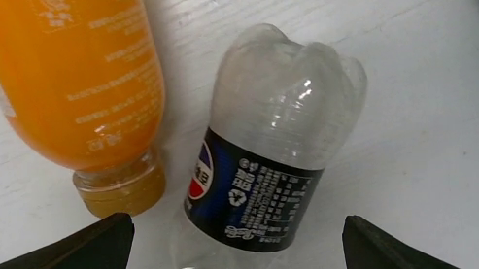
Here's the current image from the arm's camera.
Is the gripper's left side, from the camera's view, the side facing the orange bottle at (48, 16)?
[A] yes
[B] no
[A]
Would panning the wrist camera slightly left bring the orange bottle at (48, 16) nearer the image centre?
[A] yes
[B] no
[A]
